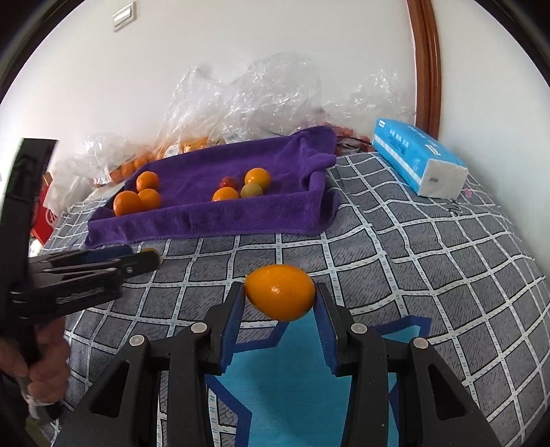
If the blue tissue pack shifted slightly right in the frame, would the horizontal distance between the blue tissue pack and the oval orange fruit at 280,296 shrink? no
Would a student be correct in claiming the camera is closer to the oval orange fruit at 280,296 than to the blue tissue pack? yes
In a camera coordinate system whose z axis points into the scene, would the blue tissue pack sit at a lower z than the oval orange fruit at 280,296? no
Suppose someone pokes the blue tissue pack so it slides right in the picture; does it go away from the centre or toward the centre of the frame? away from the centre
